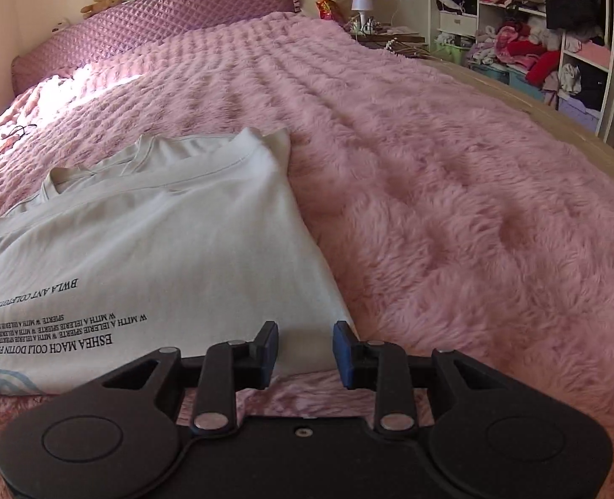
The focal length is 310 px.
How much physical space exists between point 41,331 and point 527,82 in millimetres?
2156

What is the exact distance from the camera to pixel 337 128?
12.32 inches

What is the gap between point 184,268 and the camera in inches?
7.26

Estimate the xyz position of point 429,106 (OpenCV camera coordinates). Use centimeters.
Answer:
(15.3, -17.9, 34.1)

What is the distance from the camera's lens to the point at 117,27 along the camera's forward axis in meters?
1.273

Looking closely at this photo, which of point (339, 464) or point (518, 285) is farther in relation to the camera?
point (518, 285)

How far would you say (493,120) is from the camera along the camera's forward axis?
29.5 centimetres

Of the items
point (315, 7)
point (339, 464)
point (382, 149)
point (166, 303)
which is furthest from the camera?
point (315, 7)

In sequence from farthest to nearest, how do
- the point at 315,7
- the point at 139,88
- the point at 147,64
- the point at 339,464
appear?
the point at 315,7 > the point at 147,64 > the point at 139,88 > the point at 339,464

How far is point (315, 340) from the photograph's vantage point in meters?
0.146

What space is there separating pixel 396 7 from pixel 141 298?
8.404ft

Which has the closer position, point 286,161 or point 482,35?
point 286,161

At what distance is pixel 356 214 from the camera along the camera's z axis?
20.9 centimetres

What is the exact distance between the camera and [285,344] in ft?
0.479

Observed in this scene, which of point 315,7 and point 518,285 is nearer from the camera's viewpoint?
point 518,285

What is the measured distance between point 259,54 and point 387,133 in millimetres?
902

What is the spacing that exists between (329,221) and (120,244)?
15.9 centimetres

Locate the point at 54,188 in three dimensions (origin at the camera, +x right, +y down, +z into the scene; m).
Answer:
(-0.350, -0.088, 0.324)

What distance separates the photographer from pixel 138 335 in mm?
154

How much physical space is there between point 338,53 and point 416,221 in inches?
31.65

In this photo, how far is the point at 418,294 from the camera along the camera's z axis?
152 mm

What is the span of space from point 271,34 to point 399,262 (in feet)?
4.891

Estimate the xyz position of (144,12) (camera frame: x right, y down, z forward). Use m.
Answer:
(-0.964, -1.431, 1.275)
